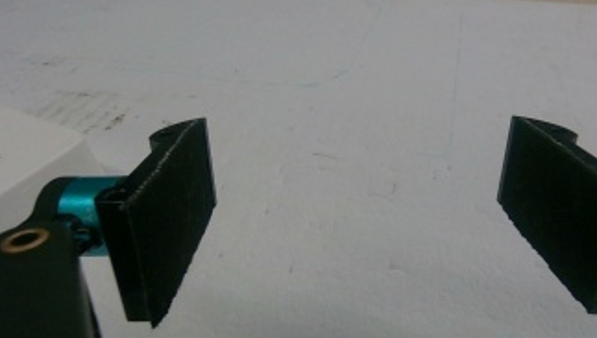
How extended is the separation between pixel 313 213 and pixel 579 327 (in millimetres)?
103

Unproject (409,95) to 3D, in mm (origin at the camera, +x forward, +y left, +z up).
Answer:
(240, -68, 45)

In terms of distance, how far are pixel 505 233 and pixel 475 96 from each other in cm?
10.6

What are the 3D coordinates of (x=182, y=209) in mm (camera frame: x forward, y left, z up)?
(92, 26, -9)

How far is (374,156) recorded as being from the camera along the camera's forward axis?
199 mm

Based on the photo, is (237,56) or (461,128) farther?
(237,56)

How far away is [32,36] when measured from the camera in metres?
0.37

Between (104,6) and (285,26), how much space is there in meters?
0.21

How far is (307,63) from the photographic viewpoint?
0.28 m

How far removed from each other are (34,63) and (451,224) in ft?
1.08

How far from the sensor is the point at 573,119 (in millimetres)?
208

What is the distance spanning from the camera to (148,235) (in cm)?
7.7

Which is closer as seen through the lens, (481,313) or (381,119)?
(481,313)

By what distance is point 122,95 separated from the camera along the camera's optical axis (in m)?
0.27

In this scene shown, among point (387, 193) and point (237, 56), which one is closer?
point (387, 193)

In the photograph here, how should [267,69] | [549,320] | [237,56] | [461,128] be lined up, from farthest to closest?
[237,56] > [267,69] > [461,128] > [549,320]

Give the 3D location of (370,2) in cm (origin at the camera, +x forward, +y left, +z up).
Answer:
(37.3, -6.8, 15.7)

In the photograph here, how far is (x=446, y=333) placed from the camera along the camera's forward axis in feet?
0.42

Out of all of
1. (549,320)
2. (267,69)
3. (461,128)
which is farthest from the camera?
(267,69)

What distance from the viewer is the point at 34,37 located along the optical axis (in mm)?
368

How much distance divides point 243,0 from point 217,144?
24.5 centimetres

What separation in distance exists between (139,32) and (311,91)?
0.20m

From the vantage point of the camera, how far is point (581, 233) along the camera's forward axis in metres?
0.08
